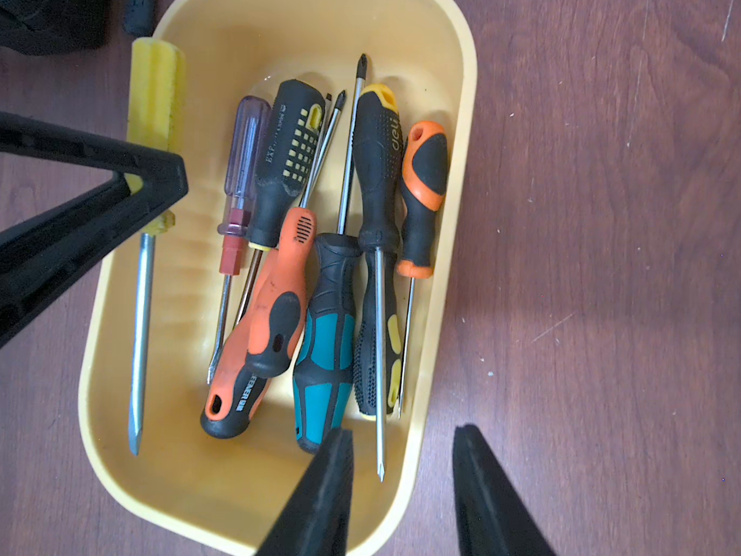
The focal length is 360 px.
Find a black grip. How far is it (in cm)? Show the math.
Location: (284, 157)
Opposite edges: (256, 156), (309, 173)
Apparent size = √((309 - 256)² + (173 - 156)²) = 56 px
Real size ≈ 3.0 cm
Depth = focal length × real size / apparent size = 360 × 3.0 / 56 = 19.3 cm
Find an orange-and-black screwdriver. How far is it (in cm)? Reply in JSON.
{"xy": [424, 169], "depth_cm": 18.7}
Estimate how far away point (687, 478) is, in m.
0.181
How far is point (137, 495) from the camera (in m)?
0.163
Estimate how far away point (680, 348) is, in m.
0.186
